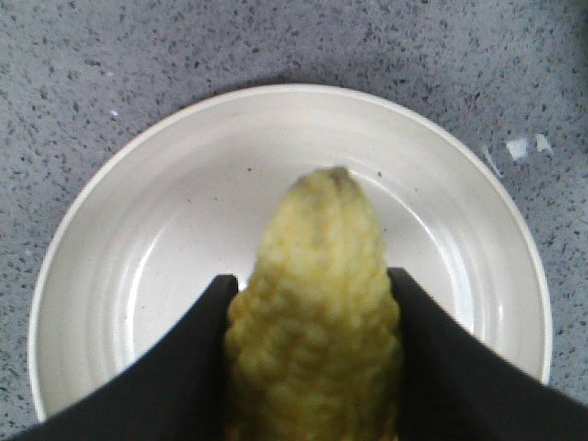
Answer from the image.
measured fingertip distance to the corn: 3.1 cm
